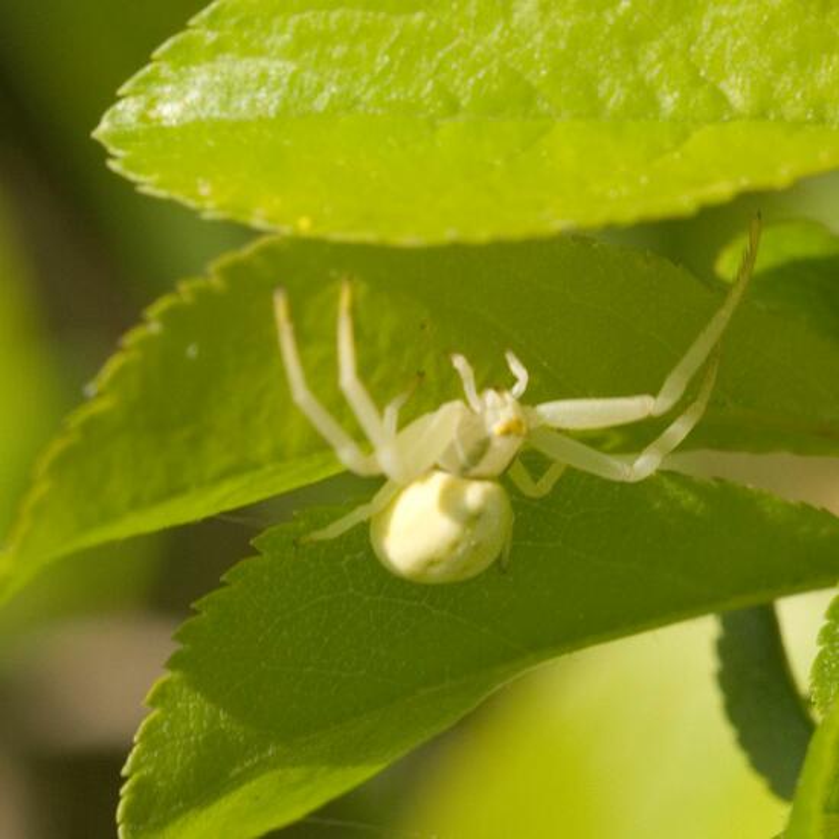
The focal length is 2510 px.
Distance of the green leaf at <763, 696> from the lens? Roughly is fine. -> about 12 cm
